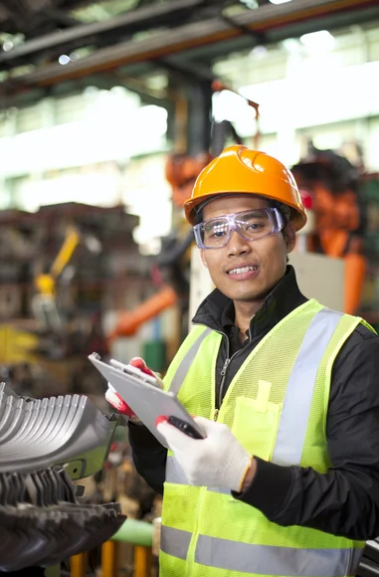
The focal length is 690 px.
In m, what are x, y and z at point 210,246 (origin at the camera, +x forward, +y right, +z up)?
(2.04, 0.06, 0.12)

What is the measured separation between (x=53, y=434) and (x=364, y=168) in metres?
4.86

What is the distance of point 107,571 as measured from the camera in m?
2.67

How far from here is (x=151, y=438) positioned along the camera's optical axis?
210 centimetres

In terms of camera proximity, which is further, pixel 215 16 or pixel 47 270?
pixel 47 270

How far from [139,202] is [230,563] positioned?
8.24 meters

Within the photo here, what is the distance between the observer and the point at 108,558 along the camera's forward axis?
267cm

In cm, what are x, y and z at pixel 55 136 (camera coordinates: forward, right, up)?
(1083, -211, 238)

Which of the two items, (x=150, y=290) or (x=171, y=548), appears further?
(x=150, y=290)

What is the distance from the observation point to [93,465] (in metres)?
1.69

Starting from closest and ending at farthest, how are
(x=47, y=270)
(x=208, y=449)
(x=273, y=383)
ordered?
(x=208, y=449), (x=273, y=383), (x=47, y=270)

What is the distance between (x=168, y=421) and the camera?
57.4 inches

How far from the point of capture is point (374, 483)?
5.12 ft

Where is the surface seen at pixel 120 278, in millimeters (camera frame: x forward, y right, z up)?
(7623, -757, 115)

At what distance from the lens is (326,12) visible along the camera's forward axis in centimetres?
494

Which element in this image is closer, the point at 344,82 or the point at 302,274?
the point at 302,274

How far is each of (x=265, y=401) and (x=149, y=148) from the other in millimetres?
8271

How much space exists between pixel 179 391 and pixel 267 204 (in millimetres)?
602

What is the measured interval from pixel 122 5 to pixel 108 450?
8786 mm

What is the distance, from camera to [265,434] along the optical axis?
5.74 feet

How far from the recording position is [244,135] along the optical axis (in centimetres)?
814

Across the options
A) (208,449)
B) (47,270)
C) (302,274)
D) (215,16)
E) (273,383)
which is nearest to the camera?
(208,449)

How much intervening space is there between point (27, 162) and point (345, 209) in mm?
7351
